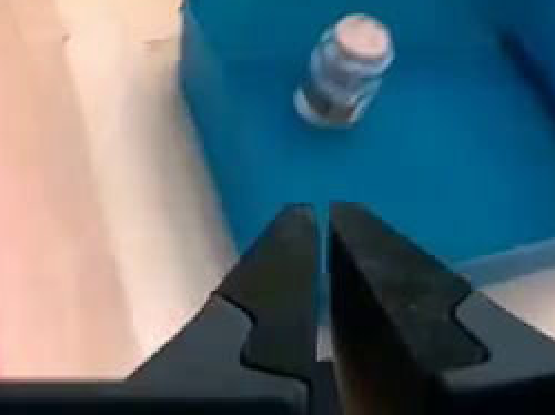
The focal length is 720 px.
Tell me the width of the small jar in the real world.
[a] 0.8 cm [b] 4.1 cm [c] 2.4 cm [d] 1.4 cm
b
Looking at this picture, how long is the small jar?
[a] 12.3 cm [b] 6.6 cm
b
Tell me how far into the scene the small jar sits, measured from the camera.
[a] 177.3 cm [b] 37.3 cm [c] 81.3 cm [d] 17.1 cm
b
